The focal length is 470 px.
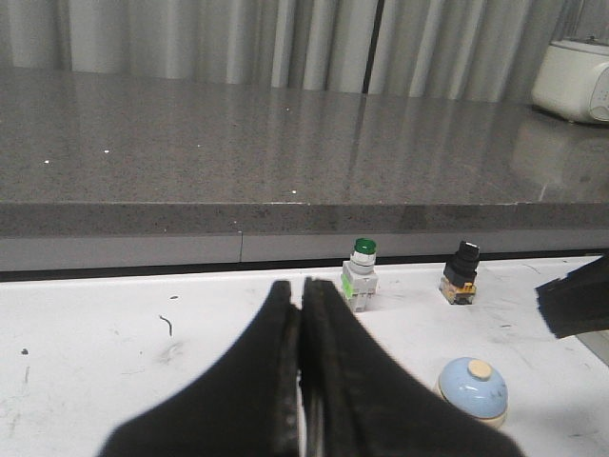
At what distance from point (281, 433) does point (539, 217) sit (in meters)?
0.680

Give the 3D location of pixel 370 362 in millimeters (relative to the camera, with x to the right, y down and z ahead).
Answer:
(11, 27, 81)

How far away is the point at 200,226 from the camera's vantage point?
532 millimetres

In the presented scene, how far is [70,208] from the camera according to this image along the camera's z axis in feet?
1.593

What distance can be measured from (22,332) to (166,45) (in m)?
0.753

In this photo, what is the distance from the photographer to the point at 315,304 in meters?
0.105

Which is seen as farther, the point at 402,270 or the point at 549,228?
the point at 549,228

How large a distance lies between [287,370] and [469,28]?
49.88 inches

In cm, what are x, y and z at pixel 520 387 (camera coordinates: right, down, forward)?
(20.8, 17.5, 45.6)

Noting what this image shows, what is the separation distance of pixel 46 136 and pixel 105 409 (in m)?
0.413

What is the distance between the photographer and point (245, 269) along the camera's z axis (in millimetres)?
581

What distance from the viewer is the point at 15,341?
43.1 centimetres

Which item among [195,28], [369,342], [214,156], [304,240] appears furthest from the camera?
[195,28]

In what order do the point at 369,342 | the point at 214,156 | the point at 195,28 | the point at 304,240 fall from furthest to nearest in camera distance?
the point at 195,28 → the point at 214,156 → the point at 304,240 → the point at 369,342

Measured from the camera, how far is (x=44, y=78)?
3.007 ft

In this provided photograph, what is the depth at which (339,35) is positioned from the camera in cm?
113.1

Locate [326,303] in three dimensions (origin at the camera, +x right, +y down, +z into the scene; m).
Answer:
(0.005, 0.022, 0.106)

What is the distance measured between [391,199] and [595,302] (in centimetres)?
29.1

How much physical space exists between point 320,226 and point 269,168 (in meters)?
0.122

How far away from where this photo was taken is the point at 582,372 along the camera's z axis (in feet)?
1.593

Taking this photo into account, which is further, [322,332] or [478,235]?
[478,235]

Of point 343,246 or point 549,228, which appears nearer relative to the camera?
point 343,246

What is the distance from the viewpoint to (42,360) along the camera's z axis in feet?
1.366
